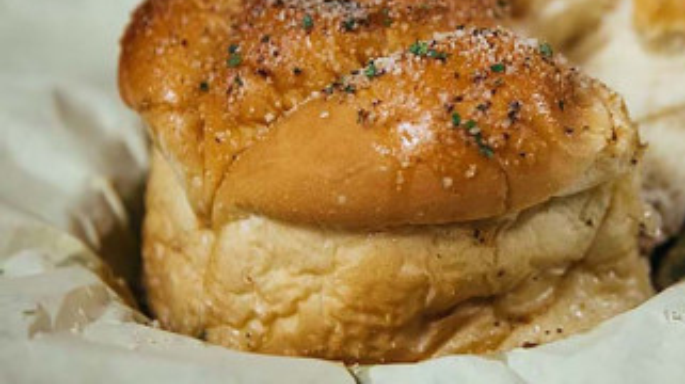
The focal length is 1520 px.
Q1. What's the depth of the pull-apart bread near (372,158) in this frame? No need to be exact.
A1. The camera is 0.37 meters from the pull-apart bread near (372,158).

